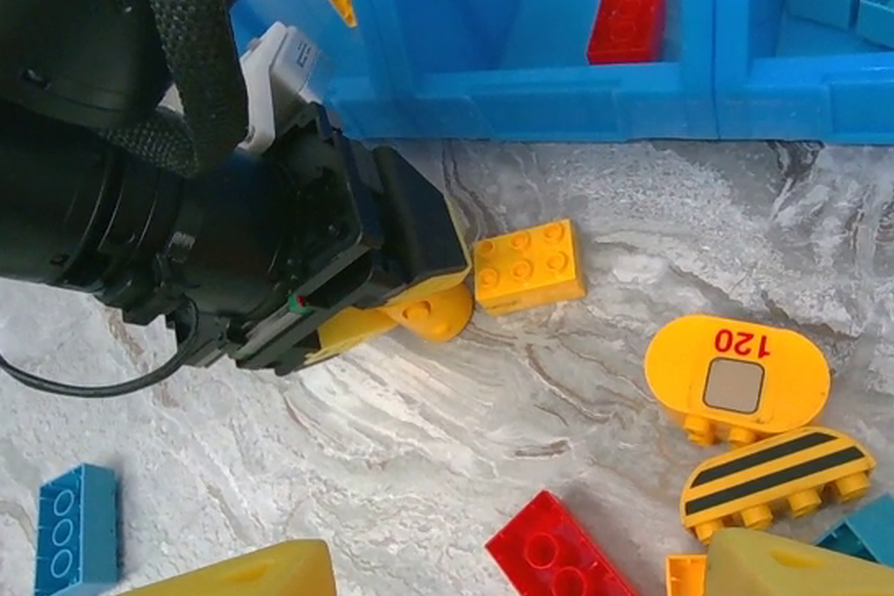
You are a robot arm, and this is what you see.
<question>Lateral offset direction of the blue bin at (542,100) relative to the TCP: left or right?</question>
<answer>right</answer>
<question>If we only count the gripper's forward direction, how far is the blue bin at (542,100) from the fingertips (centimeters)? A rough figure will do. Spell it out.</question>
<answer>twenty-three centimetres</answer>
